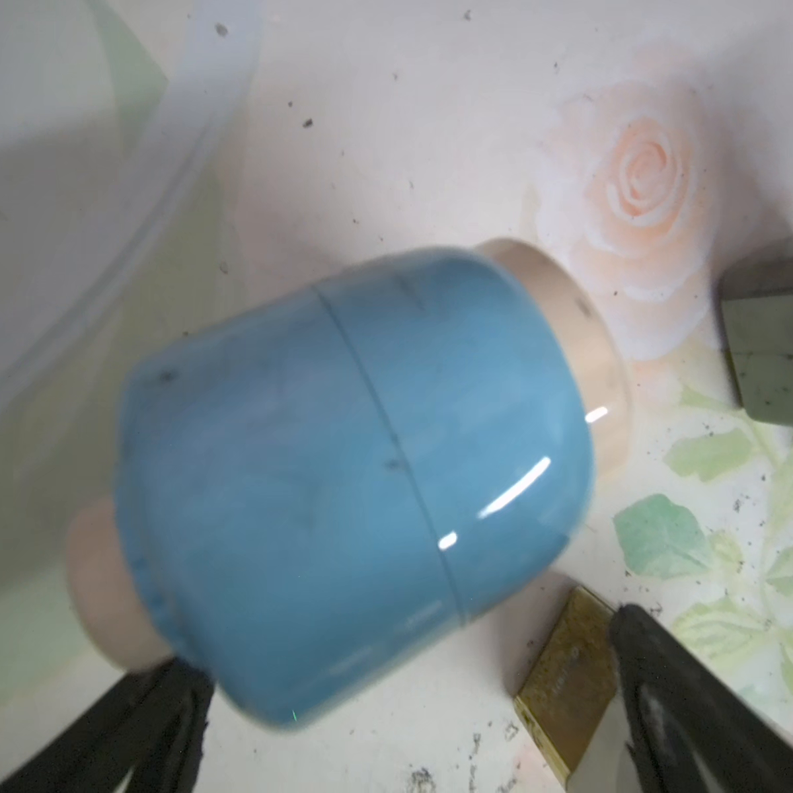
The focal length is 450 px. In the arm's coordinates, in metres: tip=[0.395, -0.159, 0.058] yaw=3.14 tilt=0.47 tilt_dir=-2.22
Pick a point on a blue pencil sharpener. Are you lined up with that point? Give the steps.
Blue pencil sharpener: pixel (350, 480)
Going straight down, the gripper lands at: (377, 536)
Gap right in the image: about -0.019 m
Gap up in the image: about 0.044 m
Image right, in the arm's axes = (cos(yaw), sin(yaw)) = (cos(3.14), sin(3.14)) = (-1.000, 0.002)
Image up, in the arm's axes = (-sin(yaw), cos(yaw)) = (-0.002, -1.000)
Move = gap right * image right + gap up * image up = -0.019 * (-1.000, 0.002) + 0.044 * (-0.002, -1.000) = (0.019, -0.044) m
Goal = tip + move = (0.395, -0.159) + (0.019, -0.044) = (0.414, -0.203) m
Length of the move = sqrt(0.019^2 + (-0.044)^2) = 0.048 m
Lined up (within 0.02 m)? 0.048 >= 0.02, so no
